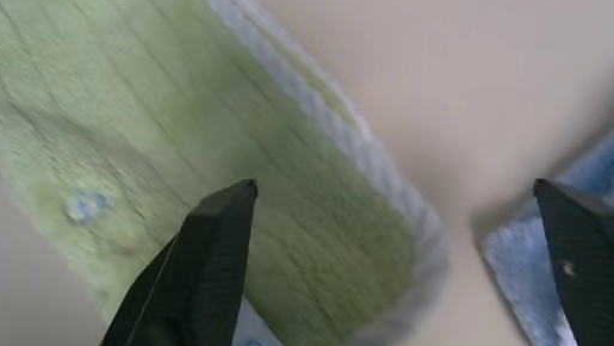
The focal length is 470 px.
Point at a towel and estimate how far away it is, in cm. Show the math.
Location: (144, 90)
Edge pixels: (40, 230), (291, 40)
Span in pixels = √((291 - 40)² + (230 - 40)²) = 315 px
Actual span ≈ 11.8 cm
Depth = focal length · actual span / span in pixels = 470 · 11.8 / 315 = 17.6 cm
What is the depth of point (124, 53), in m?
0.181
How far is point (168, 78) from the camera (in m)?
0.180
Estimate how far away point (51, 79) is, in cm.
17.7
